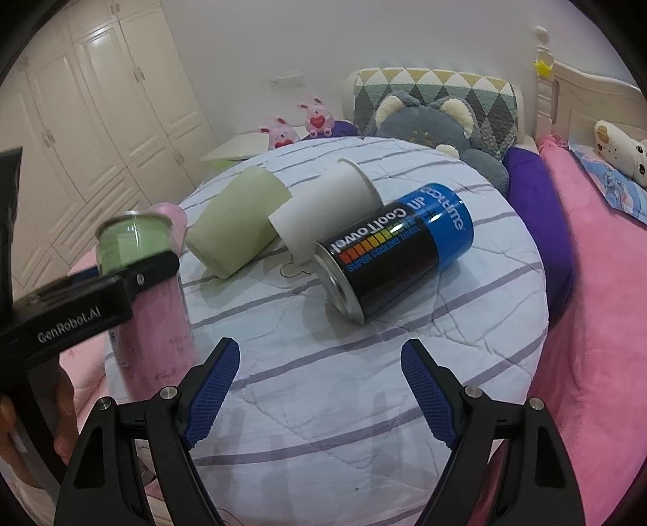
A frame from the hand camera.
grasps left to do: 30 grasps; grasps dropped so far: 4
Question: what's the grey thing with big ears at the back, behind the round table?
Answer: it's a grey stuffed animal.

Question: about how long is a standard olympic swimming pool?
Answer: an olympic swimming pool is 50 metres long.

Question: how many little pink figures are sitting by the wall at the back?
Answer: there are two little pink figures.

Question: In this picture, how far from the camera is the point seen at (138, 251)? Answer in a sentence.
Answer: That's 118 millimetres.

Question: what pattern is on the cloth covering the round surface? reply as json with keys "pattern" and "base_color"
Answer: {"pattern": "stripes", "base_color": "white"}

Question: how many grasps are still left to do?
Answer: 30 grasps

